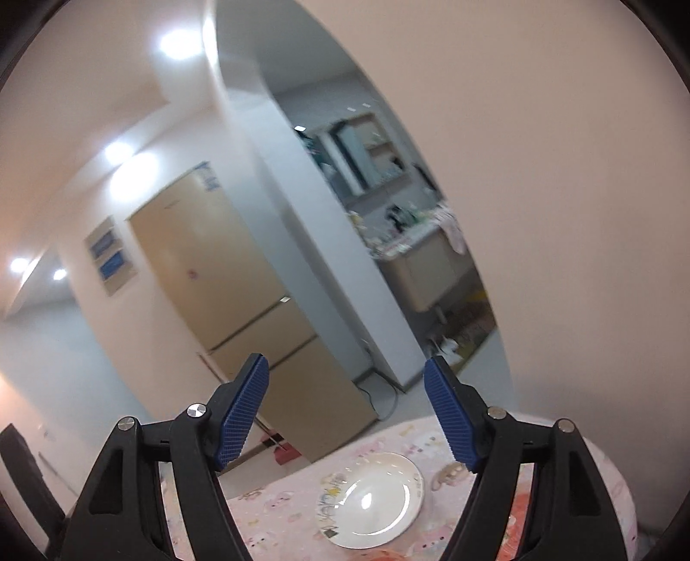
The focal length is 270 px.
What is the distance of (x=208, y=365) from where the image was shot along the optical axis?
54.42 inches

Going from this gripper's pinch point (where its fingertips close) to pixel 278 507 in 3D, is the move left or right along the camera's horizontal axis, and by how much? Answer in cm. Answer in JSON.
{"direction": "left", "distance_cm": 14.5}

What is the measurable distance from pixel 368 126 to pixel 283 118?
0.91 meters

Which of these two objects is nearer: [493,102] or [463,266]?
[493,102]

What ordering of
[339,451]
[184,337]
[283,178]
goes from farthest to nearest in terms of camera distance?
[184,337] → [283,178] → [339,451]

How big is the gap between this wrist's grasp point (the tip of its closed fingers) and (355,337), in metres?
1.83

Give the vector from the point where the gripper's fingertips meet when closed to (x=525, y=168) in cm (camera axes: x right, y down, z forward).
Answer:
(23.3, -18.9, 12.5)

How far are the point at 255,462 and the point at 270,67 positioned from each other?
9.367ft

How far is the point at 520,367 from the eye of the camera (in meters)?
0.49

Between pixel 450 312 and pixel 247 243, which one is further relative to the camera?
pixel 450 312

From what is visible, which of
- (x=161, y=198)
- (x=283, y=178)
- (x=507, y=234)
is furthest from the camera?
(x=283, y=178)

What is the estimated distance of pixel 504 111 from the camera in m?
0.23

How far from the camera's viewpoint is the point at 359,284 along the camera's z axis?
1474mm

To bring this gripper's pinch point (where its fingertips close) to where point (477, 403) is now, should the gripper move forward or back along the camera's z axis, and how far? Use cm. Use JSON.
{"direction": "back", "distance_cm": 5.2}

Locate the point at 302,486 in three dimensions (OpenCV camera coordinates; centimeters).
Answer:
(-8.9, 44.2, 46.5)

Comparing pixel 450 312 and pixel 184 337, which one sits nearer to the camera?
pixel 184 337

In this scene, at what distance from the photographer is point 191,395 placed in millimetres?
1566

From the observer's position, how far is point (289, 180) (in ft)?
4.30

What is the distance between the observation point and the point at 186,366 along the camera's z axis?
1.55 metres

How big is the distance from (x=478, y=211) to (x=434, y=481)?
45.9cm

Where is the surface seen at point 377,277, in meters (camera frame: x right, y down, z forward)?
(0.199, -0.061, 1.510)

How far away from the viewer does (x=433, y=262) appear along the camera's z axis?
1.61 meters

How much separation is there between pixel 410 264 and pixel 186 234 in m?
1.25

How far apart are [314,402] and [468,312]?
1.44 metres

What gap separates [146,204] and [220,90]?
812 mm

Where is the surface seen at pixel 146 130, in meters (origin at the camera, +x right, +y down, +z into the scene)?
(-1.379, -1.103, 1.223)

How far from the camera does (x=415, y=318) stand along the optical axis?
2.08 meters
